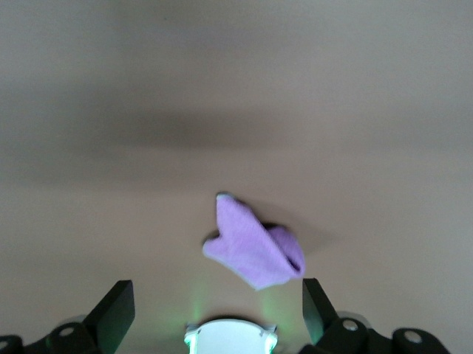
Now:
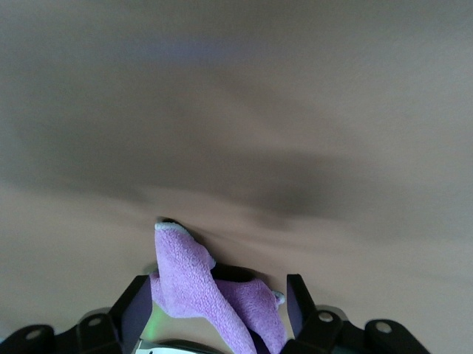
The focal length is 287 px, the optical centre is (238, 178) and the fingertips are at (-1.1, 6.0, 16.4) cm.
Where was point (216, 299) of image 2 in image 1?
[266, 240]
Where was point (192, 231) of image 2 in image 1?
[238, 199]
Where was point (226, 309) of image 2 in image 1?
[273, 246]
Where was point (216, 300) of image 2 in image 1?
[266, 240]
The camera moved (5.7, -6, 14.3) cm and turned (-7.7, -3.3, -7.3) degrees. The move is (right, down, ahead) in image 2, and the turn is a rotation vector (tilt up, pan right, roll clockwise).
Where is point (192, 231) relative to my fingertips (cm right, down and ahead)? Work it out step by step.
Same point in image 1: (238, 199)
Lens distortion: small
Without the rotation = (238, 199) rotated by (7.7, 3.3, 7.3) degrees = (254, 161)
Parallax in y = 161 − 231 = -70 px
Pixels from centre = 161 − 178 = -17 px
Depth = (focal length × move down − pixels from centre × move ahead) ÷ parallax = (287 × (-6) − (-17) × 14.3) ÷ (-70) = (-1722 − (-243.1)) ÷ (-70) = -1478.9 ÷ (-70) = 21.1 cm
Right of the camera = (x − centre x) × depth ÷ focal length = (192 − 238) × 21.1 ÷ 287 = -3.4 cm
Down from the camera = (y − centre y) × depth ÷ focal length = (231 − 178) × 21.1 ÷ 287 = 3.9 cm
Offset = (right, down, depth) − fingertips = (-3.4, 3.9, 21.1) − (-1.1, 6.0, 16.4) = (-2.3, -2.1, 4.7) cm
Between the fingers? no
